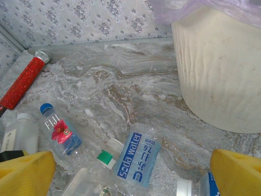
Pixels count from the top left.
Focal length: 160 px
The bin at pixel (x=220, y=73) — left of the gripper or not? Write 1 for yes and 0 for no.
0
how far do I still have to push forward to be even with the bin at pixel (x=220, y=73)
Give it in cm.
The bin at pixel (x=220, y=73): 10.2 cm.
